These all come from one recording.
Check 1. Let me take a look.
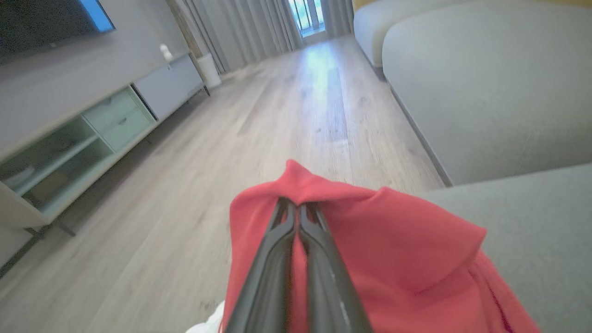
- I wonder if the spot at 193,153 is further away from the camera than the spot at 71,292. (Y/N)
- Y
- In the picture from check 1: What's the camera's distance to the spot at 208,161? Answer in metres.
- 1.34 m
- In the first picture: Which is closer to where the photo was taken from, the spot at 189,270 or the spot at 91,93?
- the spot at 189,270
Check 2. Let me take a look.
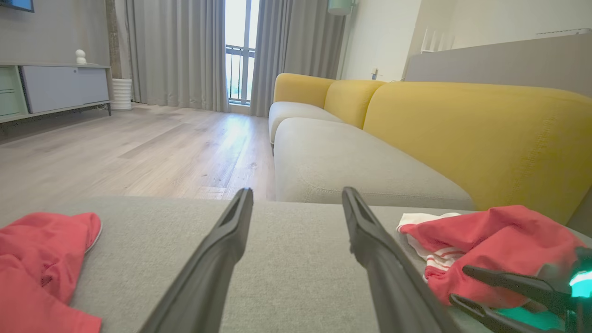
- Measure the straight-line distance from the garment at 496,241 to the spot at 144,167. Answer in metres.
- 1.54 m
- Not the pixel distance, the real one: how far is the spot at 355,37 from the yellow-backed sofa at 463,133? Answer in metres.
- 2.53 m
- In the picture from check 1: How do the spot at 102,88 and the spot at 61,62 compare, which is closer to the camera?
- the spot at 61,62
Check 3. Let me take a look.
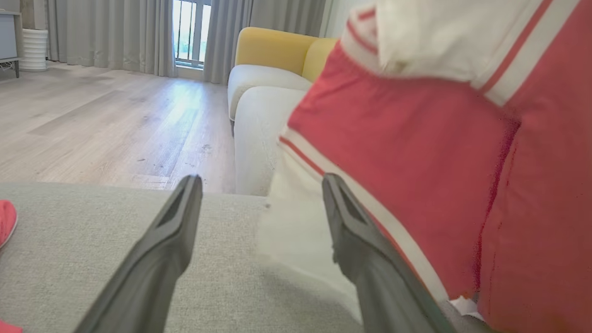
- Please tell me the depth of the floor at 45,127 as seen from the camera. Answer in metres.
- 1.37 m
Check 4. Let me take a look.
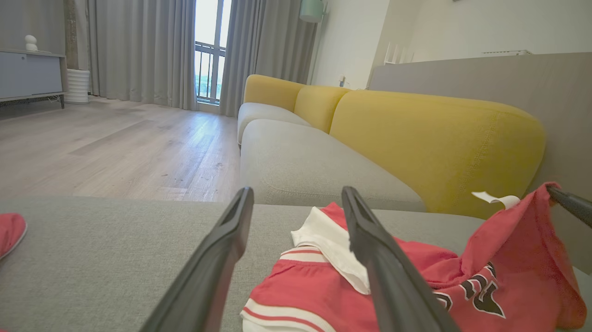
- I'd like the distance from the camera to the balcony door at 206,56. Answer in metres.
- 3.21 m
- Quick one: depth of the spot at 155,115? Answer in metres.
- 2.54 m
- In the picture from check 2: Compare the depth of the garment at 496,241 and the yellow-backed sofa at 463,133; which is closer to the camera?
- the garment
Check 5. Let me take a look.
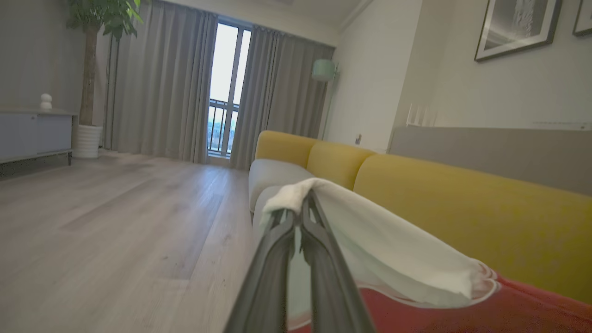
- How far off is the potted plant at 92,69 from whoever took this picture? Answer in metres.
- 2.22 m
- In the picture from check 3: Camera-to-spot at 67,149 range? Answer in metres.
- 1.21 m
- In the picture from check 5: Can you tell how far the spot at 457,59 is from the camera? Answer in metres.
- 1.53 m
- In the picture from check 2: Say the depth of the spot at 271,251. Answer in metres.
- 0.27 m
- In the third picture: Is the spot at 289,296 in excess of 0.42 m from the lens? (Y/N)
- N
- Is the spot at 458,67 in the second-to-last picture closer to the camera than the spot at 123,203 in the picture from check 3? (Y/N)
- N
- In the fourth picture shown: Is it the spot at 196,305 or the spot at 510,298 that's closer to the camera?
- the spot at 196,305
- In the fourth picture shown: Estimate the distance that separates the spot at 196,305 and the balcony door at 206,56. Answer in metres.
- 3.83 m
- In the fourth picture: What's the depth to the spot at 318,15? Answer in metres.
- 2.75 m
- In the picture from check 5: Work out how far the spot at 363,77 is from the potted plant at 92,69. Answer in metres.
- 2.77 m
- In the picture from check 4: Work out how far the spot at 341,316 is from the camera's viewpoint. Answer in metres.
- 0.20 m
